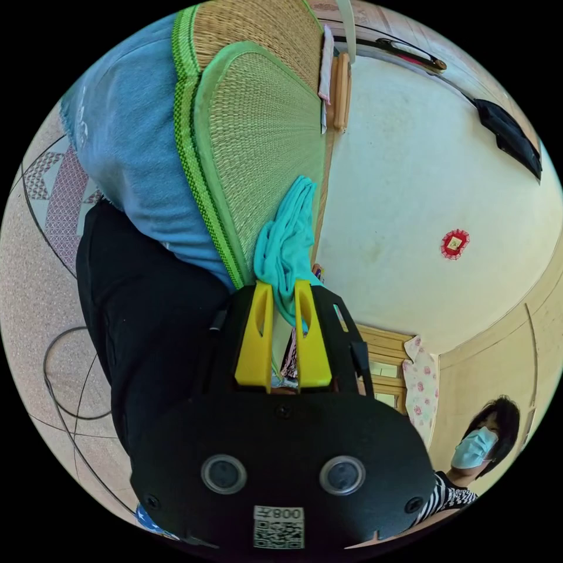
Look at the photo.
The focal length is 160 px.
Operator: Give me the difference in range between the spot at pixel (394, 355) and the spot at pixel (236, 224), the first being farther.
[A] 13.3 ft
[B] 23.0 ft
[C] 4.5 ft
[D] 7.7 ft
Robot: [D] 7.7 ft
Operator: Could you check which is nearer to the camera, the spot at pixel (402, 357) or the spot at pixel (148, 207)?
[A] the spot at pixel (402, 357)
[B] the spot at pixel (148, 207)
Robot: [B] the spot at pixel (148, 207)
Operator: Let me know the depth of the spot at pixel (373, 315).
[A] 8.9 ft
[B] 4.2 ft
Robot: [A] 8.9 ft
